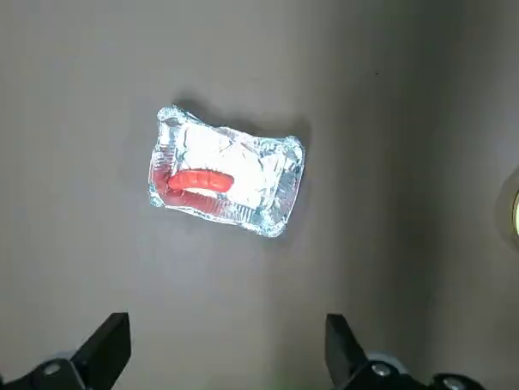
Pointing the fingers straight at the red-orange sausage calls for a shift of 79 millimeters to the left and 46 millimeters up.
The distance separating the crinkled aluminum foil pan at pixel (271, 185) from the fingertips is 377 millimeters.
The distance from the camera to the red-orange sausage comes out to 531 millimeters.
